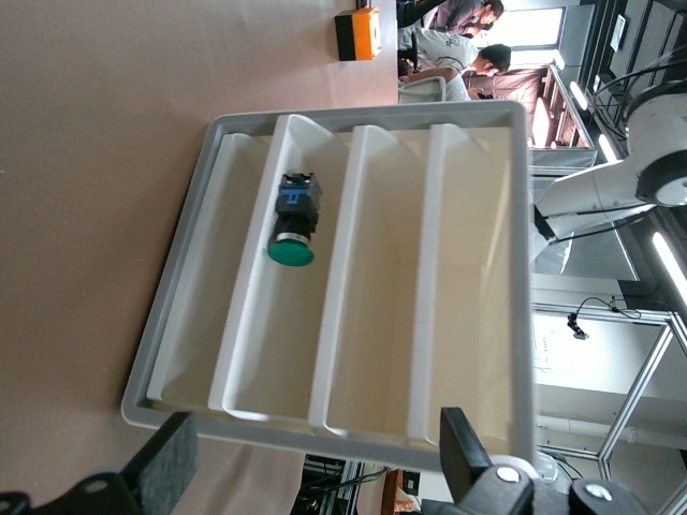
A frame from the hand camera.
What's the length of the vector from the green-capped button at 292,219 to the orange box at 357,33 in centimeters? Round it. Answer: 53 centimetres
What's the length of the vector from point 265,129 to point 189,89 in centimeters? Round it. Answer: 7 centimetres
What's the length of the vector from point 27,212 to point 86,170 in centimeters? Round it. Answer: 5 centimetres
What's the length of the vector from point 301,73 to point 354,86 in centimeters? Round it. Answer: 31 centimetres
Depth reading at point 354,86 in centimeters? Round it. Answer: 89 centimetres
I'm checking: point 189,89 further than 20 centimetres from the camera? Answer: yes
